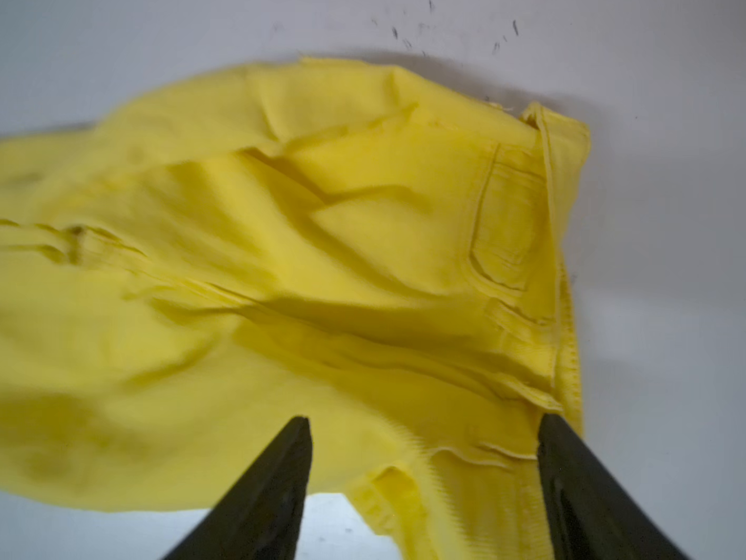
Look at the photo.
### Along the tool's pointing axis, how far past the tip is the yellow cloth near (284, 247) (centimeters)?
Approximately 14.1 cm

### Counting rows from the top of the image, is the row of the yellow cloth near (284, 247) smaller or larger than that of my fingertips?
Smaller

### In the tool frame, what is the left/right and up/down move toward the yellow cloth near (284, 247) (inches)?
Left: 3.5 in, then down: 0.9 in

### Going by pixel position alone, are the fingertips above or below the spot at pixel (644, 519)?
Above

